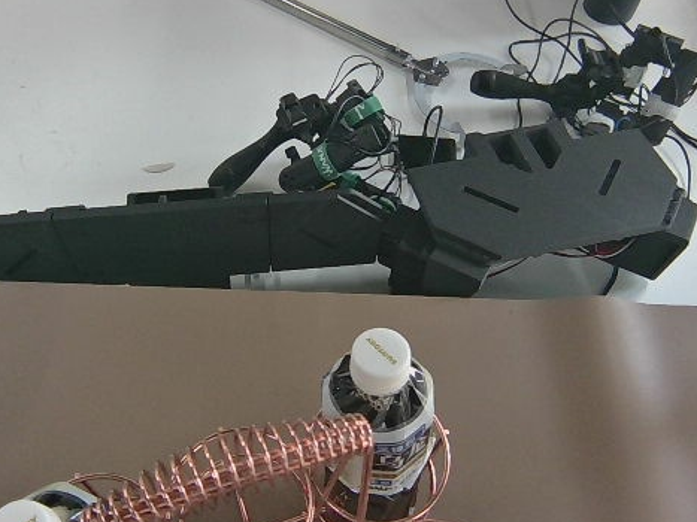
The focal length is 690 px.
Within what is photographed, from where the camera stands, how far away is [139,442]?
0.53 meters

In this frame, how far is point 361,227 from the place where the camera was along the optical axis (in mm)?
651

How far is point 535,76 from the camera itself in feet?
3.01

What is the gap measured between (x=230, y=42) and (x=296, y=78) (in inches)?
4.38

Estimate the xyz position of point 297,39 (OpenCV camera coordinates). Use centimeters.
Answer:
(-6.9, -30.1, 92.9)

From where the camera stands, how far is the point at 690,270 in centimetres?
77.5

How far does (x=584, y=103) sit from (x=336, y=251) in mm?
379

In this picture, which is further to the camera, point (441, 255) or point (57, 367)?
point (441, 255)

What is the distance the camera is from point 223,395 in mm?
551

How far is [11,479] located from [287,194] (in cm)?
31.2

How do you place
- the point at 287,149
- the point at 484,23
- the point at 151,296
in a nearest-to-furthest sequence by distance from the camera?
the point at 151,296, the point at 287,149, the point at 484,23

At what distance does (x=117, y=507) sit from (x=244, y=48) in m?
0.79

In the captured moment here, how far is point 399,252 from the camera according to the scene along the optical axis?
0.65 m

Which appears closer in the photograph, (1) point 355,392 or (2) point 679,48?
(1) point 355,392

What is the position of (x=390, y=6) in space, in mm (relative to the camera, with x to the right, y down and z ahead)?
(59, -361, 977)

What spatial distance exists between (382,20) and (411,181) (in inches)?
15.90

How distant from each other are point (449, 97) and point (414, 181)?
0.27 m

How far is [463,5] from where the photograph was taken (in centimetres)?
98.8

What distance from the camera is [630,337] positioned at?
60.3 cm

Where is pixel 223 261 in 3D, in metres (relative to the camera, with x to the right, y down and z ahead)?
(-0.120, 0.001, 0.660)

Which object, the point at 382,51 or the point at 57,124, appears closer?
the point at 57,124

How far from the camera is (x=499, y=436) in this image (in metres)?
0.55

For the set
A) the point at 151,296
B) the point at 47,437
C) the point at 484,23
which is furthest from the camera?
the point at 484,23
